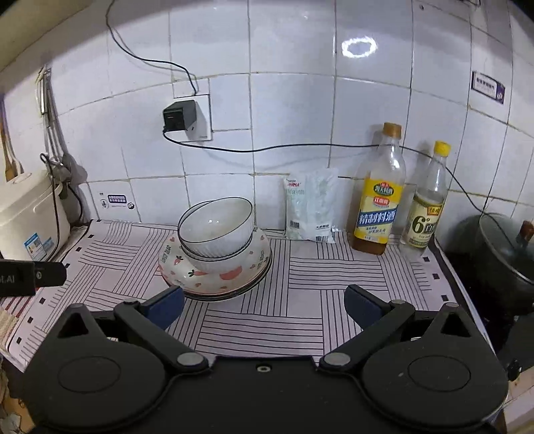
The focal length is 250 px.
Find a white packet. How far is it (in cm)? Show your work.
Position in the image: (310, 192)
Edges: (311, 171), (311, 240)
Apparent size = 240 - 171 = 69 px
True size: about 13.9 cm
Depth = focal length * true size / apparent size = 250 * 13.9 / 69 = 50.4 cm
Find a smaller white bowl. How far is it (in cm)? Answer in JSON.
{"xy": [216, 240], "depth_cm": 34.0}
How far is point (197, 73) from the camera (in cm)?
36.6
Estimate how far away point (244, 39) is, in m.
0.33
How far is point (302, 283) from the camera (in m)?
0.43
